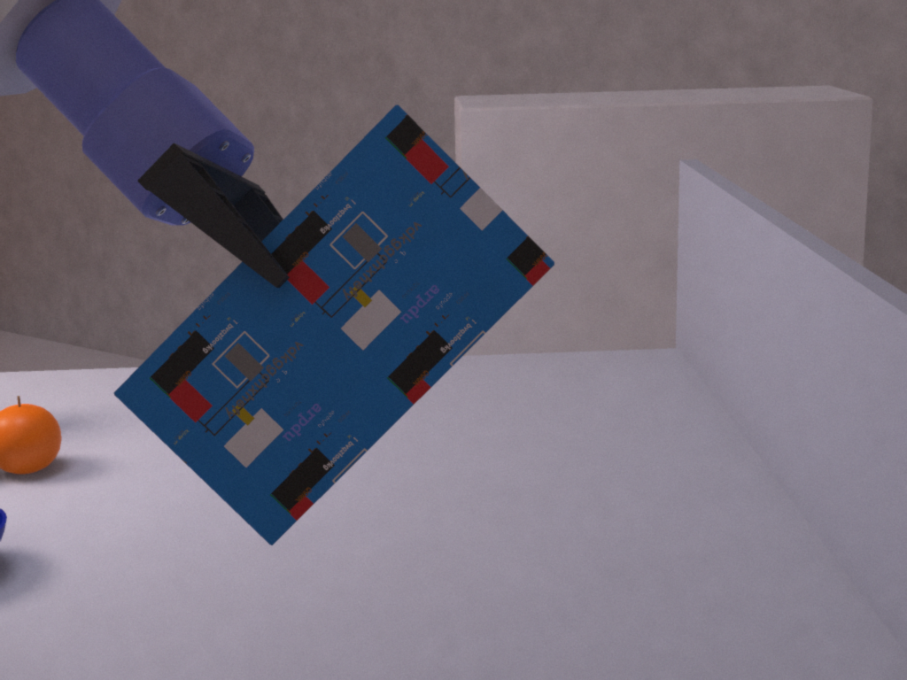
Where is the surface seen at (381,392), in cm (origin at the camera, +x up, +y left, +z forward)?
(-2.2, 3.1, 57.6)

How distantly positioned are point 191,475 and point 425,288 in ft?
2.40

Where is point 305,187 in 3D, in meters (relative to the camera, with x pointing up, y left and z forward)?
(0.415, 0.403, 3.703)

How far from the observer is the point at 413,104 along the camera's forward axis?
11.264 ft

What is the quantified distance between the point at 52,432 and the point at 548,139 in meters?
0.95

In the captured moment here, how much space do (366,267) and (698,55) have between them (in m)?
2.54

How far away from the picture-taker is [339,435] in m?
0.58

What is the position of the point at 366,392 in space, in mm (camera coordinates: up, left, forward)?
(-22, 37, 576)

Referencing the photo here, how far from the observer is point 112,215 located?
4175 mm

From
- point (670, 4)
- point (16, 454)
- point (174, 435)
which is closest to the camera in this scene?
point (174, 435)

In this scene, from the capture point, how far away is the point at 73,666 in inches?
36.05

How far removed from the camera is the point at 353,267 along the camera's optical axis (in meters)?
0.57

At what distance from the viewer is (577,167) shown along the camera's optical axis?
1977 mm

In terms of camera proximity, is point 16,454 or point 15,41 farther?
point 16,454

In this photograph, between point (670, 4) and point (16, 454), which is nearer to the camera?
point (16, 454)

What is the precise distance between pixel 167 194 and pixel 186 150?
2.4 centimetres

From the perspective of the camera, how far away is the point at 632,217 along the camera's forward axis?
200.1 centimetres

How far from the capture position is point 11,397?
1492mm

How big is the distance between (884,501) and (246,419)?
0.53 meters

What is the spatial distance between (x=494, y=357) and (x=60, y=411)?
49.3 centimetres

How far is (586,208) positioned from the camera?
1.99 meters

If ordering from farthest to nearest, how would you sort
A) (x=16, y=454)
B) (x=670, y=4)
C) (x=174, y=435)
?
(x=670, y=4) → (x=16, y=454) → (x=174, y=435)

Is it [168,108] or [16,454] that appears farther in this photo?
[16,454]
